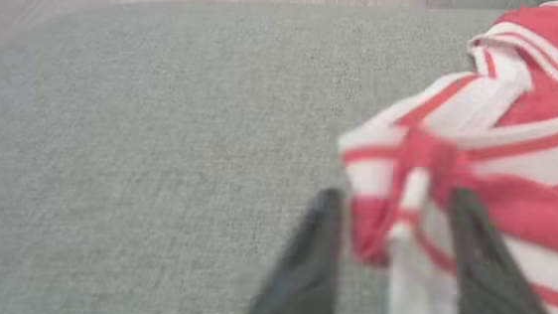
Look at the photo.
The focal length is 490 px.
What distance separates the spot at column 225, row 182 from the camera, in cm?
18.5 cm
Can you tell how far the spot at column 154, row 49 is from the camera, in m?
0.275 m
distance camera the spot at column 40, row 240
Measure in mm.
182 mm
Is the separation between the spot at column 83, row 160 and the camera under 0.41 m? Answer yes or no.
yes
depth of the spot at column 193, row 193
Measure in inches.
7.3 in
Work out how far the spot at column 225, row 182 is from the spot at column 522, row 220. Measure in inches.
4.2 in
